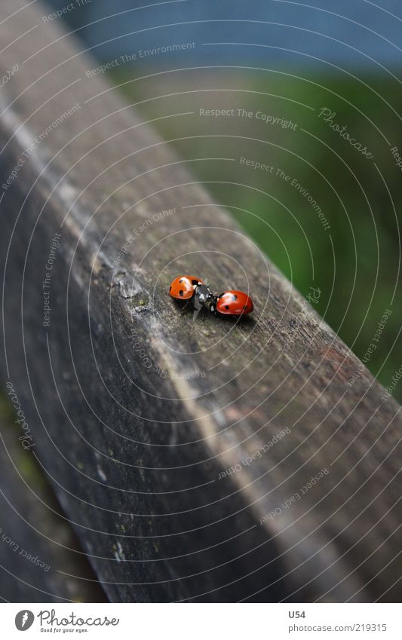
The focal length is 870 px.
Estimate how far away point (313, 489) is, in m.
0.12
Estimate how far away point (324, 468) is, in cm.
11.8
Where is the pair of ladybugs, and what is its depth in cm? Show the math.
Location: (209, 298)
Edges: (170, 286), (252, 309)
Span in the image = sqrt((252 - 170)**2 + (309 - 286)**2) = 85 px
Real span ~ 1.3 cm
Distance = focal length * real span / span in the image = 870 * 1.3 / 85 = 13.3 cm
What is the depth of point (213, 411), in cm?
12.0
